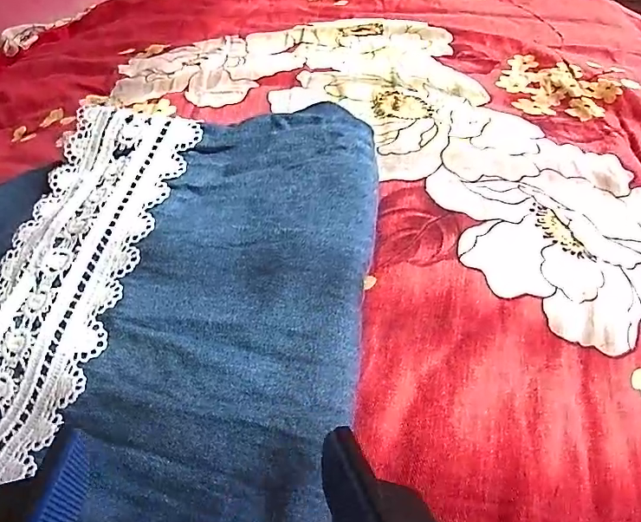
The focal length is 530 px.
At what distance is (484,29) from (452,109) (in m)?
0.188

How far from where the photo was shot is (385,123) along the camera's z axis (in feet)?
1.038

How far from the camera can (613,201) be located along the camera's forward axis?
0.248 m

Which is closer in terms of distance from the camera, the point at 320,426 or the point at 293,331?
the point at 320,426

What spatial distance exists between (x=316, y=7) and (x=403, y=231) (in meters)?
0.438

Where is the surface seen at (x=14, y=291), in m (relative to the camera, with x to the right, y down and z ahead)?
(-0.121, 0.011, 0.187)

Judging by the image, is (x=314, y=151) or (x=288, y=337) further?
(x=314, y=151)

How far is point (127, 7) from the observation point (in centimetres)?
63.1

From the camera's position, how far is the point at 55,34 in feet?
2.056

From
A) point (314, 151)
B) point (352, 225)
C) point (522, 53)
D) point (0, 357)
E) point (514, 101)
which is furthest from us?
point (522, 53)

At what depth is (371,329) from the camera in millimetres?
197

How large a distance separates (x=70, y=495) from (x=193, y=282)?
0.366 feet

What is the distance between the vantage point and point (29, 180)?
25.2cm

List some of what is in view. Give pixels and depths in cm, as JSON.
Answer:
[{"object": "bed", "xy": [598, 429], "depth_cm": 15.8}]

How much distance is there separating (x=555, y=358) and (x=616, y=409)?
0.100ft

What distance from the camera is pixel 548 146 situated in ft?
0.945

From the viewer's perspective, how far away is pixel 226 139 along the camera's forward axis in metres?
0.251

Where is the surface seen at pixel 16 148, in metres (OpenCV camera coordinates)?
(-0.232, -0.094, 0.362)
